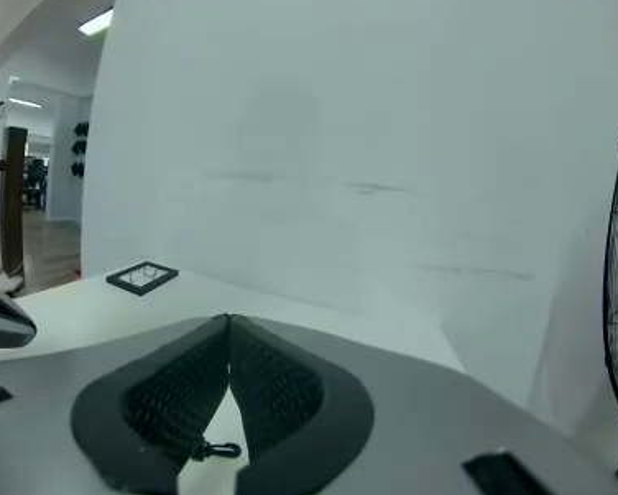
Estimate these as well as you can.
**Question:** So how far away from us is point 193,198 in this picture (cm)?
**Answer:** 61cm.

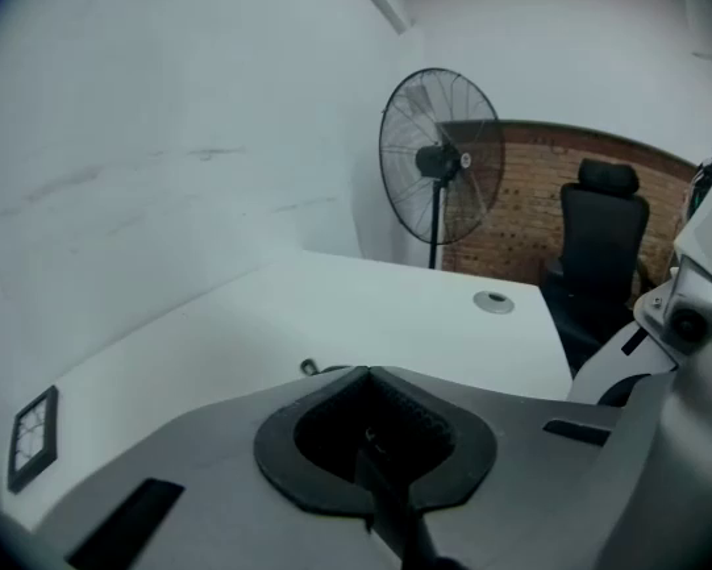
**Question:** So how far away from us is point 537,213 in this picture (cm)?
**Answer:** 112cm.

